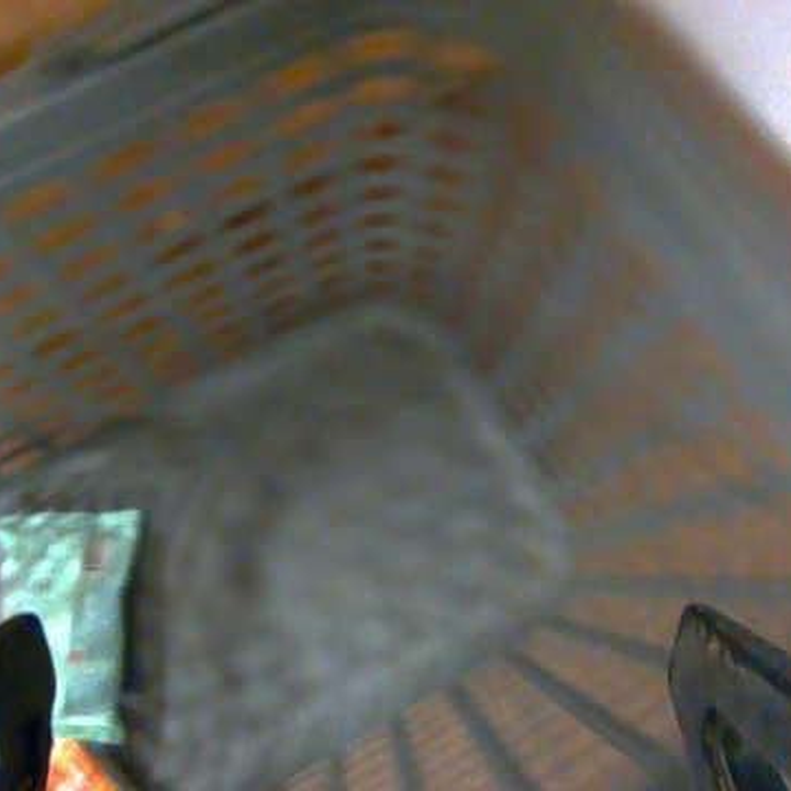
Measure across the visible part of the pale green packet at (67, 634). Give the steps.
Real size ≈ 12.5 cm
Endpoints: (67, 515), (67, 737)
Apparent size = 737 − 515 = 222 px
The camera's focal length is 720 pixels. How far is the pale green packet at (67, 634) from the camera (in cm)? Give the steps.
Depth = focal length × real size ÷ apparent size = 720 × 12.5 ÷ 222 = 40.5 cm
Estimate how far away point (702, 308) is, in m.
0.224
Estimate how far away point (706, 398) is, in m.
0.244
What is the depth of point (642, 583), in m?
0.325
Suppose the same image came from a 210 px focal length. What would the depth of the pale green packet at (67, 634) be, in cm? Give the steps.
Depth = focal length × real size ÷ apparent size = 210 × 12.5 ÷ 222 = 11.8 cm
